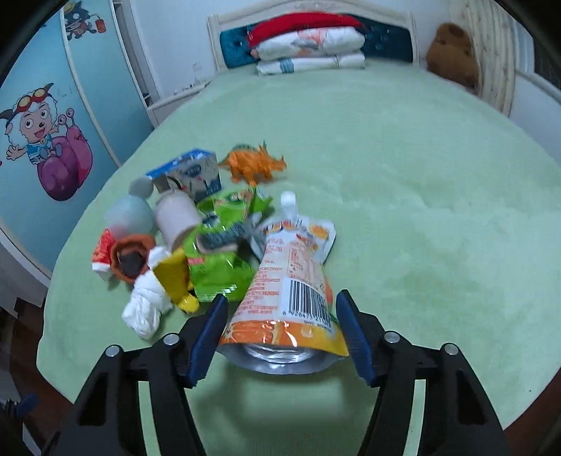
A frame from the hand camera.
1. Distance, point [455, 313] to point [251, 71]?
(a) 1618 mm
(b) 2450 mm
(a) 1618 mm
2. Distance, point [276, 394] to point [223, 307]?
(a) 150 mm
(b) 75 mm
(b) 75 mm
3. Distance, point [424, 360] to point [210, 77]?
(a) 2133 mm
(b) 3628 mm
(a) 2133 mm
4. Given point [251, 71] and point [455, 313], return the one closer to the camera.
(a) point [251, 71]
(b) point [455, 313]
(b) point [455, 313]
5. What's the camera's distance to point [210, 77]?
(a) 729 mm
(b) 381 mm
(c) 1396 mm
(c) 1396 mm
